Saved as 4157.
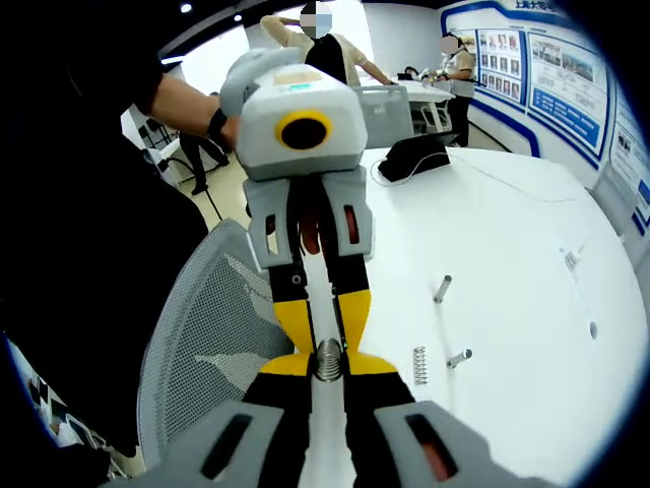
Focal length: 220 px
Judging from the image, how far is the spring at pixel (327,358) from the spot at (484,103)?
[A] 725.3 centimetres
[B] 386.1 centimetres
B
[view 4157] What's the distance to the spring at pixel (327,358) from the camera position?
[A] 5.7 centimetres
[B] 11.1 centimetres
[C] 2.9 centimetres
B
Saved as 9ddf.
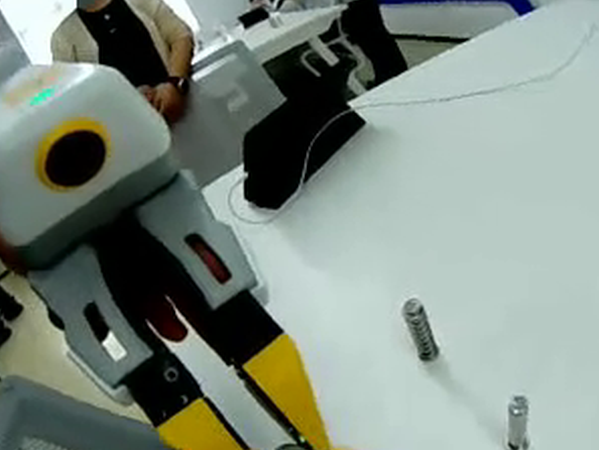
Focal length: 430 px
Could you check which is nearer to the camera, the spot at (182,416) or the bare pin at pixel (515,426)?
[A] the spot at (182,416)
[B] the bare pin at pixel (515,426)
A
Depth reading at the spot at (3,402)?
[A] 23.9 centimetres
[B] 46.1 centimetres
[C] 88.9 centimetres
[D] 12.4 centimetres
A
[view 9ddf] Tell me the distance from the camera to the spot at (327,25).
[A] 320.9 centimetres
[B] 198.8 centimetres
B
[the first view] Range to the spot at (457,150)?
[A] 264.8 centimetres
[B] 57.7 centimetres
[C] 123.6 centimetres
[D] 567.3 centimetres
B
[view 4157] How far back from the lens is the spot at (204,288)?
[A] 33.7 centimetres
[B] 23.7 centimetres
B
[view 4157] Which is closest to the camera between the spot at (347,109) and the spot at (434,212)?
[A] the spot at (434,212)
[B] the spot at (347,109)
B
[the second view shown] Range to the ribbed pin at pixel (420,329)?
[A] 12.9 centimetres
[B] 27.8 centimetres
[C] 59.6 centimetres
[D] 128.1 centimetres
B
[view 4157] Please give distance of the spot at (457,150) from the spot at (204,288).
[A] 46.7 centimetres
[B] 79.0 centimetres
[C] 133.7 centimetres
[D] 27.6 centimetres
B
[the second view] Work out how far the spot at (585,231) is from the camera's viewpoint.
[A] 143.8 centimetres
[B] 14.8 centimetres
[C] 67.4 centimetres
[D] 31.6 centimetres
D
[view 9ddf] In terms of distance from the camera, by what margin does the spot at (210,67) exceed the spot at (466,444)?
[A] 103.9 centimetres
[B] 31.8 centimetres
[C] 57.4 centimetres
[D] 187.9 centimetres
A
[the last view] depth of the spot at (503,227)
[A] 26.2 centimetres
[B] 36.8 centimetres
B
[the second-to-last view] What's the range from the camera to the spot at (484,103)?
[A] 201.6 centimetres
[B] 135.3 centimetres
A
